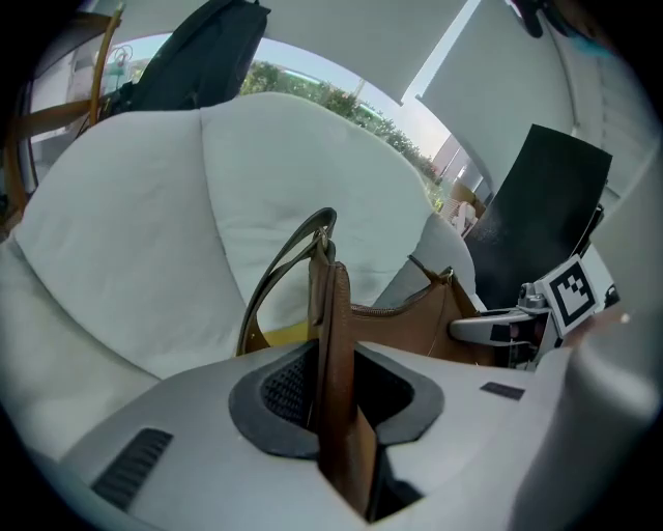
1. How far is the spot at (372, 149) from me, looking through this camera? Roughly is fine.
Around 249mm.
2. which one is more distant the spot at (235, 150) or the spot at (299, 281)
The spot at (299, 281).
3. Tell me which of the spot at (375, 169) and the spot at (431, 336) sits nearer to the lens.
The spot at (431, 336).
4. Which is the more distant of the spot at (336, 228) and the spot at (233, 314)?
The spot at (336, 228).
